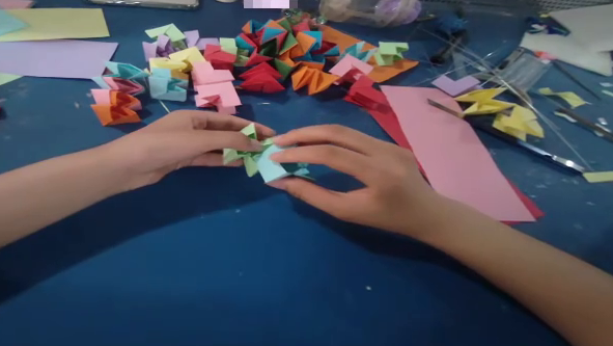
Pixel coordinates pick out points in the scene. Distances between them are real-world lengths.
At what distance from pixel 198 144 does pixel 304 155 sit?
7.3 centimetres

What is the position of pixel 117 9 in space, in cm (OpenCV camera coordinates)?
(-25.8, -29.7, 35.9)

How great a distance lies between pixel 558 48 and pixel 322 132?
60.8cm

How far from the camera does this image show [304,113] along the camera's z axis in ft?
1.16

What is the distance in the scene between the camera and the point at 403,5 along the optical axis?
0.45 meters

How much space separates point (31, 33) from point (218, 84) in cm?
25.3

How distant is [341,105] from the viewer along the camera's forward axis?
382mm

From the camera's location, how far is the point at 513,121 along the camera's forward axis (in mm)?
424

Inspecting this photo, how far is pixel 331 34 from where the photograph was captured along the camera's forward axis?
1.512ft

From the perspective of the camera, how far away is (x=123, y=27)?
0.34 meters

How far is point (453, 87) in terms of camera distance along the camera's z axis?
17.04 inches

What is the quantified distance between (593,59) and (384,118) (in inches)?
18.67

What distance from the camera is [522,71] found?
0.53 meters

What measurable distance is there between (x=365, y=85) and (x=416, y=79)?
0.353 feet

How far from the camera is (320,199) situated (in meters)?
0.24

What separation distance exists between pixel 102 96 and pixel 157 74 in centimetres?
6.5

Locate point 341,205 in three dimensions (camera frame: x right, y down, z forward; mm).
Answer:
(22, 28, 242)

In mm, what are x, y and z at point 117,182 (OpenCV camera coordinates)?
(-125, 11, 200)
